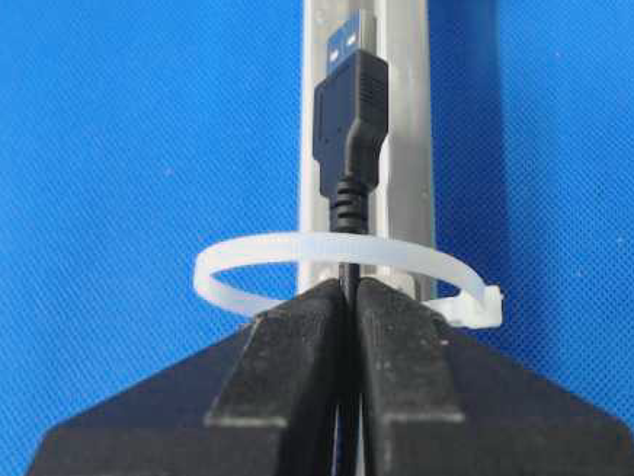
Input: The spot at pixel (527,127) to the spot at pixel (623,76), how far in millimetres? Digits only.
Output: 30
Input: Is the spot at pixel (42,22) out past 200 millimeters from the camera?
Output: yes
Input: Kindly provide the distance between the spot at pixel (553,76) and the spot at pixel (42,22). Report lengths in millimetres. Digits only.
Output: 140
